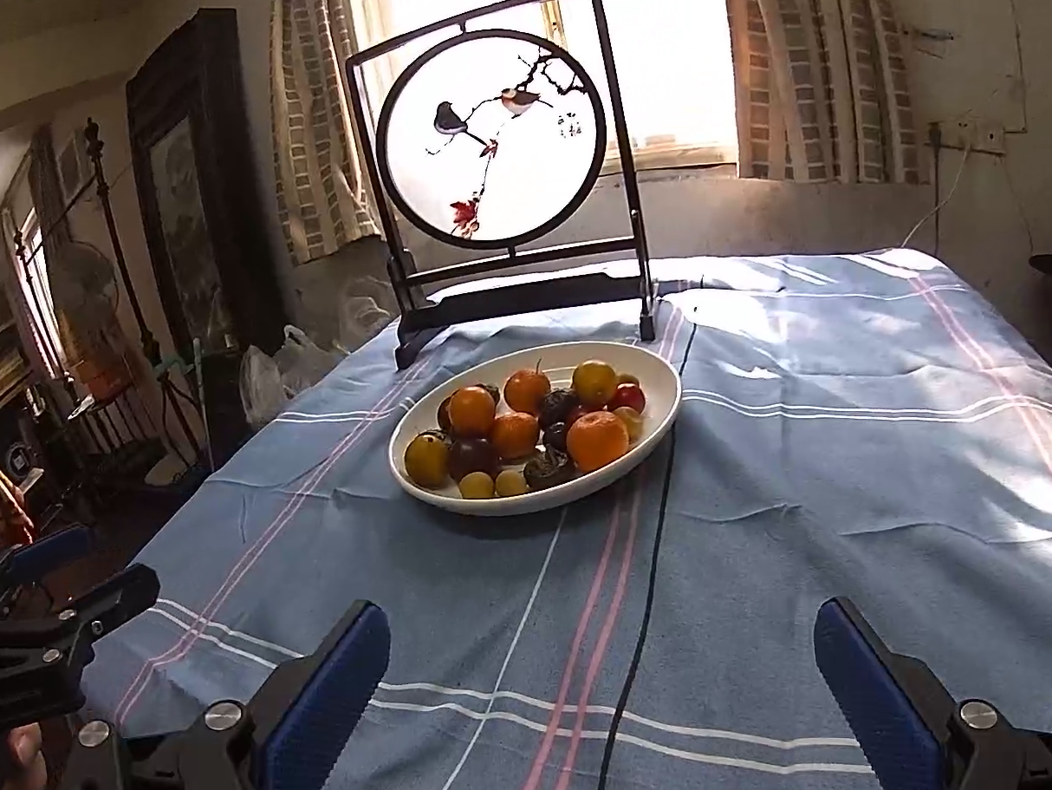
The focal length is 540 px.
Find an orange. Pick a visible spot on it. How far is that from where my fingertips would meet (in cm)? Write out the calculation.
Where the fingertips would meet: at (608, 601), depth: about 12.9 cm
Orange: at (598, 436), depth: about 38.5 cm
Forward = object depth - fingertip depth = 38.5 - 12.9 = 25.6 cm
Right of the fingertips: about -0.5 cm
Down from the fingertips: about -4.9 cm
Distance = sqrt(forward^2 + right^2 + down^2) = sqrt(25.6^2 + (-0.5)^2 + (-4.9)^2) = 26.1 cm
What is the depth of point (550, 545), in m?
0.354
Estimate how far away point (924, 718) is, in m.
0.065
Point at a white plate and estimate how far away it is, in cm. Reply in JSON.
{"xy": [660, 385], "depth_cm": 46.1}
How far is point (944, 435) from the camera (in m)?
0.365
